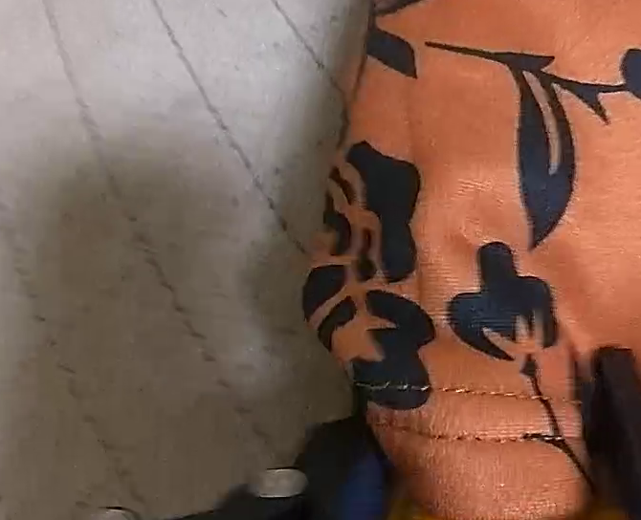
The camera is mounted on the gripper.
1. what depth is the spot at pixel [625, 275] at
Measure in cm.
9.5 centimetres
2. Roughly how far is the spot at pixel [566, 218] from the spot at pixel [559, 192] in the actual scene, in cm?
0.5 centimetres
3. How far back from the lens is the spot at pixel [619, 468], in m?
0.078 metres
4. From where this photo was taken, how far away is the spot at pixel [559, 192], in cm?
9.3 centimetres
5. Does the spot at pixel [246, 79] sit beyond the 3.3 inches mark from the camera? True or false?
True
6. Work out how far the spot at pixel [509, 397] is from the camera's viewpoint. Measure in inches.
3.6 inches
